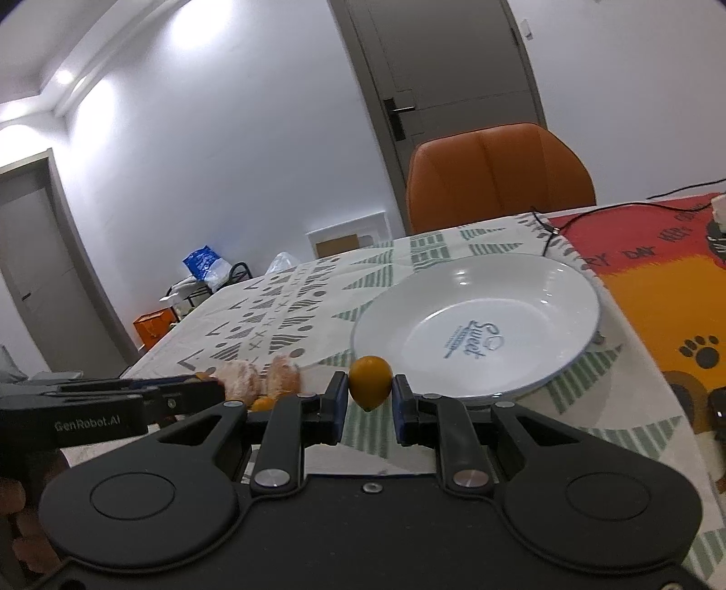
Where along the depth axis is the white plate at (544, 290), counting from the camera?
around 11.3 inches
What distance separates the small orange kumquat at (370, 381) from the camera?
around 5.4 inches
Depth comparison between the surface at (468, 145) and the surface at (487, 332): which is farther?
the surface at (468, 145)
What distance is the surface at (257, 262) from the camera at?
around 81.3 inches
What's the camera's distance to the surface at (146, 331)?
around 90.4 inches
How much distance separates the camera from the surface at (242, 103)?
around 63.0 inches
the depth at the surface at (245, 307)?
around 21.8 inches
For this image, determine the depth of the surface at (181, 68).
around 58.8 inches
